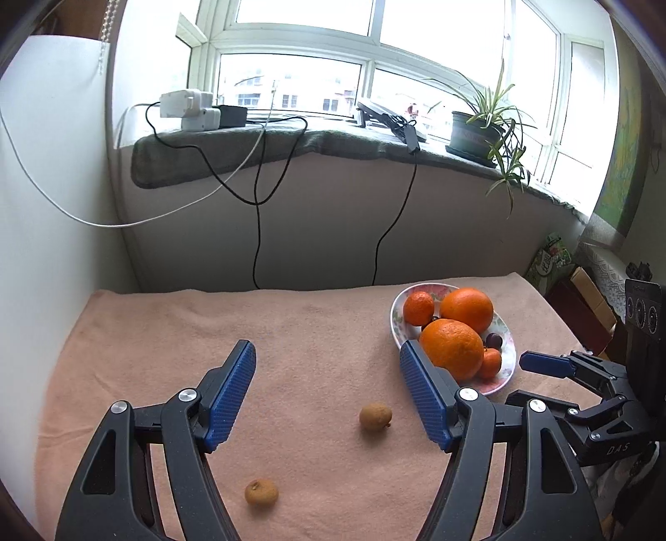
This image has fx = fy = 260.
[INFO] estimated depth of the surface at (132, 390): 186 mm
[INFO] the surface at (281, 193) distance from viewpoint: 395 mm
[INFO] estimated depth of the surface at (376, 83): 945 mm
